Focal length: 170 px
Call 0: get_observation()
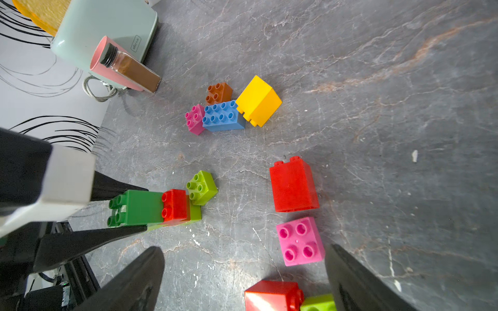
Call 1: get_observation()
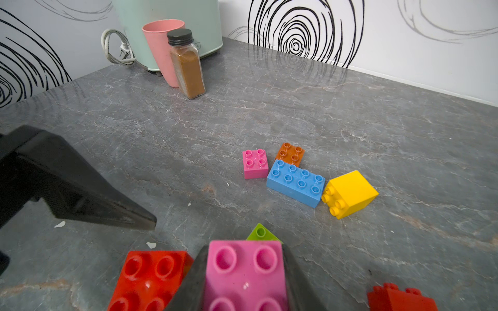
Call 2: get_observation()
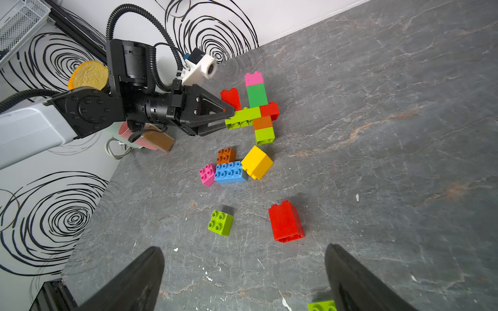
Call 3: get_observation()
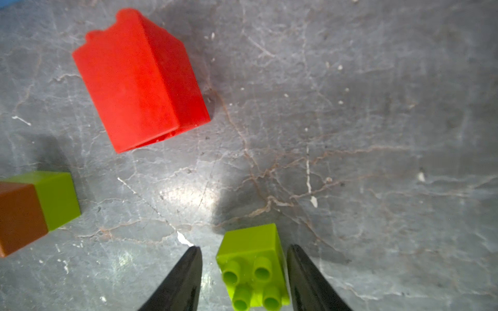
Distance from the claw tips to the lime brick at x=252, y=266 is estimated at 1 centimetre.
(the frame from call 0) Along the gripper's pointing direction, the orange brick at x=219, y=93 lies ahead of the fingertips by 20 centimetres.
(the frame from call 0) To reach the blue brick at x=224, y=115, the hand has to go left.
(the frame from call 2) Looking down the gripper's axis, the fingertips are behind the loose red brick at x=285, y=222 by 10 centimetres.
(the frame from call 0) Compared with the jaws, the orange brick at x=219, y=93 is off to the left.
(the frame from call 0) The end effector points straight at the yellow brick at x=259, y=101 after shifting 2 centimetres right and 5 centimetres up.
